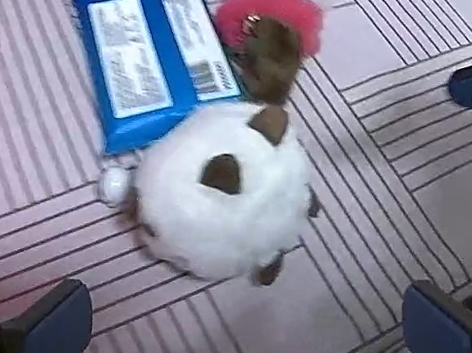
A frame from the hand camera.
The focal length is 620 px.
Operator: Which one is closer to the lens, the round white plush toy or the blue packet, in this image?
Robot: The round white plush toy.
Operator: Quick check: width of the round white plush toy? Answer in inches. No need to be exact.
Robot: 3 inches.
